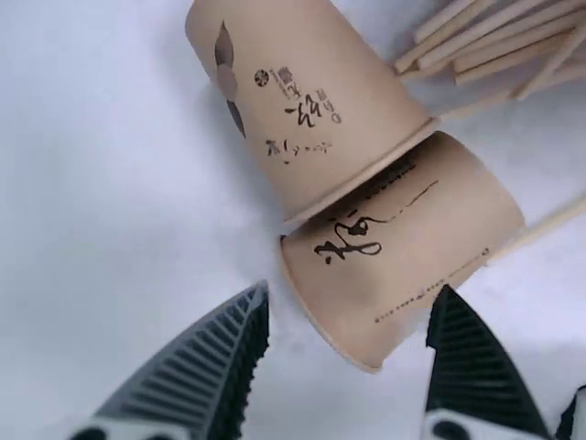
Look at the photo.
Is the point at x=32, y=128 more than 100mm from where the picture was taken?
Yes.
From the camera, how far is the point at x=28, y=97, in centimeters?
22.7cm.
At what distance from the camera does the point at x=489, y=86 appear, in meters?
0.190m.
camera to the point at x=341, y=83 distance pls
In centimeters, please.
14.3cm.
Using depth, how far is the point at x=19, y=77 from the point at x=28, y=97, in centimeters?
1.1cm.
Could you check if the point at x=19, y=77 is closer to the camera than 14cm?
No.
